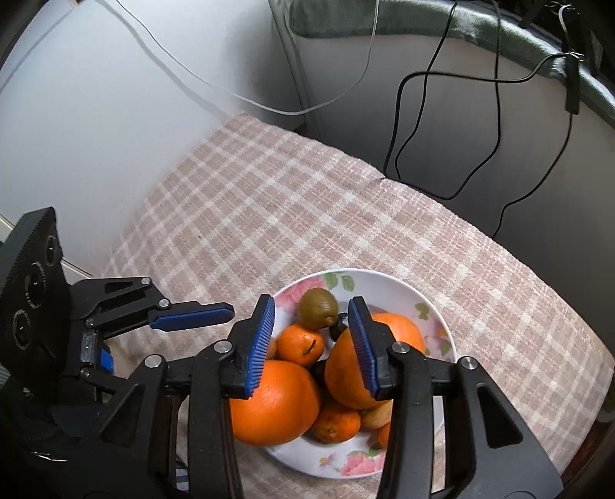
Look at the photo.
Comparing the surface at (x=362, y=412) and the big oranges located at (x=275, y=403), the more distant object is the surface at (x=362, y=412).
The depth of the surface at (x=383, y=344) is 82 millimetres.
Comparing how far the surface at (x=220, y=283) and the surface at (x=207, y=376) are from the camera, the nearer is the surface at (x=207, y=376).
Along the camera's viewing axis, the surface at (x=416, y=91) is 264 millimetres out.
The depth of the surface at (x=200, y=125) is 371 millimetres.
In camera coordinates, the surface at (x=137, y=296) has a depth of 136 millimetres.
